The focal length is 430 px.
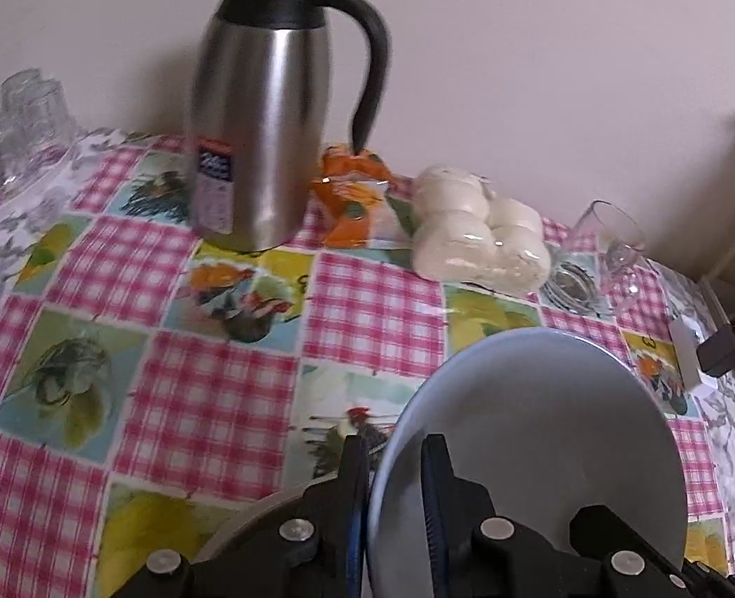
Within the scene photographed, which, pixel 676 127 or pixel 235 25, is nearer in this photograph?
pixel 235 25

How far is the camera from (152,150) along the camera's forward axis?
1.546 ft

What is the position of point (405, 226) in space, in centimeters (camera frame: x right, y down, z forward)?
(3.9, -7.5, 44.1)

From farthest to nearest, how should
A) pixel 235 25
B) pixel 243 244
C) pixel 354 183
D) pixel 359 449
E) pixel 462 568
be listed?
pixel 354 183 > pixel 243 244 > pixel 235 25 > pixel 359 449 > pixel 462 568

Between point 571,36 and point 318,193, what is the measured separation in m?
0.37

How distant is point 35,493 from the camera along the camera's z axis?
21.5 centimetres

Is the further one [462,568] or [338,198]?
[338,198]

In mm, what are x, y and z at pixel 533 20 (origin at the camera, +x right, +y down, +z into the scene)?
(189, -336, 404)

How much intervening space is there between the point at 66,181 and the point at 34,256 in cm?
13.0

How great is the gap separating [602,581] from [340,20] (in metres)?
0.53

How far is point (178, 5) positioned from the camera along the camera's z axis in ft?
1.30

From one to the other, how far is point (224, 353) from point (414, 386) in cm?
15.9

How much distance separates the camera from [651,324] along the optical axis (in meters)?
0.50

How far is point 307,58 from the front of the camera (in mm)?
297

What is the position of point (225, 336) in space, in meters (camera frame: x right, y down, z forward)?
(-0.117, 0.029, 0.340)

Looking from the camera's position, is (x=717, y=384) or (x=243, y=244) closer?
(x=243, y=244)

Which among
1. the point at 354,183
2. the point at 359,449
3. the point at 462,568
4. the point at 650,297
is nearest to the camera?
the point at 462,568

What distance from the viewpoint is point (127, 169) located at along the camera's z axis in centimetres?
44.2

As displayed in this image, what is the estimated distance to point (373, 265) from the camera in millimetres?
430

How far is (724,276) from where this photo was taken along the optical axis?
0.64 metres

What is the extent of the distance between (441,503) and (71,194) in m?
0.51

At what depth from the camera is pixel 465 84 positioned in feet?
1.56

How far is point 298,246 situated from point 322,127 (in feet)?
0.40
